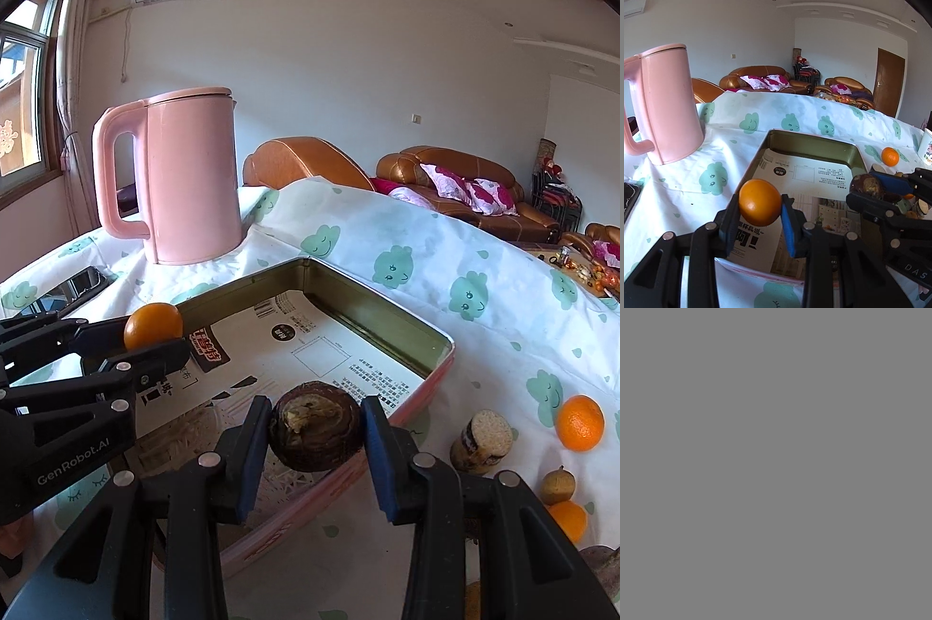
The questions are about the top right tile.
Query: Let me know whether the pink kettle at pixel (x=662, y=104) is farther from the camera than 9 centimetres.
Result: Yes.
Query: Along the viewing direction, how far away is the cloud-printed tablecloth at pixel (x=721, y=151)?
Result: The camera is 0.239 metres from the cloud-printed tablecloth at pixel (x=721, y=151).
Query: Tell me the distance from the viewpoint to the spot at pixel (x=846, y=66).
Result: Its depth is about 3.221 metres.
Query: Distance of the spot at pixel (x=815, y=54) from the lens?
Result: About 3.483 metres.
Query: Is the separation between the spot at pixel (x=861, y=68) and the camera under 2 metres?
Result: No.
